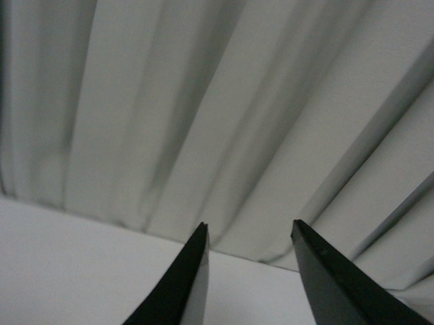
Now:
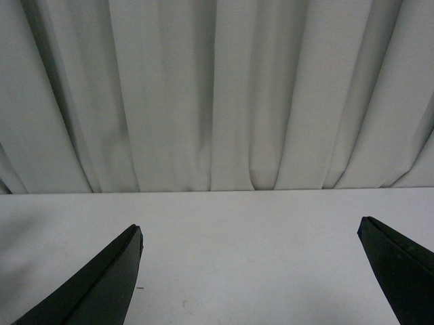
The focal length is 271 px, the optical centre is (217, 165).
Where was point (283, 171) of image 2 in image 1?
[226, 238]
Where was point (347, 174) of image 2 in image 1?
[284, 256]
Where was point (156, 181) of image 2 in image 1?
[87, 206]
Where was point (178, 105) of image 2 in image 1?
[139, 143]
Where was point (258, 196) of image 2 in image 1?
hidden
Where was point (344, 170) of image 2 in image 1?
[283, 252]
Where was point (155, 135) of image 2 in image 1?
[102, 164]
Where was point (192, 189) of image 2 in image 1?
[125, 225]
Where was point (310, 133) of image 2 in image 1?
[265, 216]
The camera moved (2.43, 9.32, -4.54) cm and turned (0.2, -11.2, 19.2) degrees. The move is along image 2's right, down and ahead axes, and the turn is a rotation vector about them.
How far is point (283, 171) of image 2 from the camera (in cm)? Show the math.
Same point in image 1: (226, 238)
Lens distortion: small
With the camera's turn undone = (226, 238) rotated by (-0.2, 11.2, -19.2) degrees = (304, 225)
Shift in y = 225 - 171 = 54 px
Pixels from centre = 225 - 165 = 60 px
Depth = (focal length * move down - pixels from centre * move ahead) / shift = (271 * 9.32 - 60 * (-4.54)) / 54 = (2525.72 - (-272.4)) / 54 = 2798.12 / 54 = 51.8 cm
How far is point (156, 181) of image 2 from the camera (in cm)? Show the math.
Same point in image 1: (87, 206)
Lens distortion: small
With the camera's turn undone = (87, 206) rotated by (-0.2, 11.2, -19.2) degrees = (165, 234)
Shift in y = 234 - 181 = 53 px
Pixels from centre = 234 - 165 = 69 px
Depth = (focal length * move down - pixels from centre * move ahead) / shift = (271 * 9.32 - 69 * (-4.54)) / 53 = (2525.72 - (-313.26)) / 53 = 2838.98 / 53 = 53.6 cm
